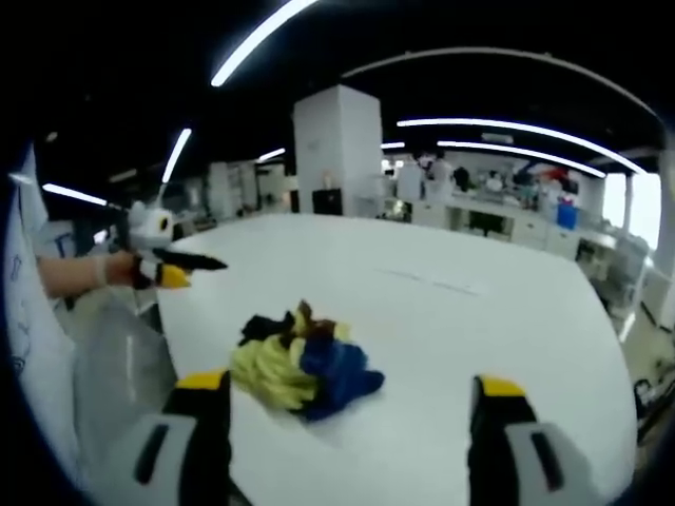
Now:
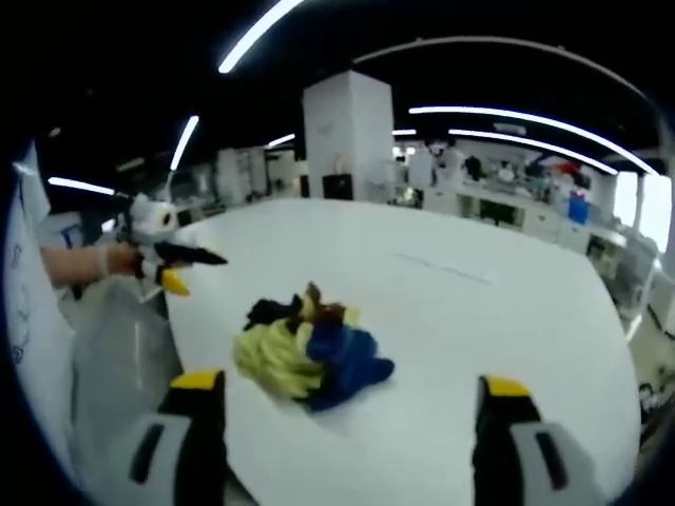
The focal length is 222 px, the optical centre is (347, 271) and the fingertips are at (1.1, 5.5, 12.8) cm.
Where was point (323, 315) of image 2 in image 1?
[314, 330]
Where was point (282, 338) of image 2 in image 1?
[276, 354]
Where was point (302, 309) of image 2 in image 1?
[294, 325]
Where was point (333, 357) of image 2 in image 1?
[326, 371]
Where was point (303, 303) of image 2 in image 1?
[295, 319]
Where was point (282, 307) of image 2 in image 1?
[274, 323]
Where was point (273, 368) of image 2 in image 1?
[269, 382]
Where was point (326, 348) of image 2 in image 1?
[318, 362]
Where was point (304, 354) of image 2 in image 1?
[297, 368]
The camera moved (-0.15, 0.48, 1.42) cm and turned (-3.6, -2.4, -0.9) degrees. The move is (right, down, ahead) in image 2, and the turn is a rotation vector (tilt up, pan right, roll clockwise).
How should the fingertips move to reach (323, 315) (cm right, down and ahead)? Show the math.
Same point in image 1: (314, 330)
Lens distortion: small
Corrected for the turn = (314, 330) rotated by (3.6, 2.4, 0.9) degrees = (323, 315)
Shift in x = 323 - 323 = 0 px, too small to triangulate
Depth by eye ≈ 26.8 cm
Right of the camera = (x - centre x) × depth / focal length = (323 - 347) × 26.8 / 222 = -2.9 cm
Down from the camera = (y - centre y) × depth / focal length = (315 - 271) × 26.8 / 222 = 5.3 cm
Offset = (right, down, depth) - fingertips = (-2.9, 5.3, 26.8) - (1.1, 5.5, 12.8) = (-4.0, -0.2, 14.0) cm
Between the fingers? no
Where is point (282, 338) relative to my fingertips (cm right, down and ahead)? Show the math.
Same point in image 1: (276, 354)
Lens distortion: small
Corrected for the turn = (276, 354) rotated by (3.6, 2.4, 0.9) degrees = (286, 337)
Shift in x = 286 - 282 = 4 px, too small to triangulate
Depth by eye ≈ 25.0 cm
Right of the camera ≈ -7.8 cm
Down from the camera ≈ 8.1 cm
Offset = (right, down, depth) - fingertips = (-7.8, 8.1, 25.0) - (1.1, 5.5, 12.8) = (-8.9, 2.6, 12.2) cm
Between the fingers? no
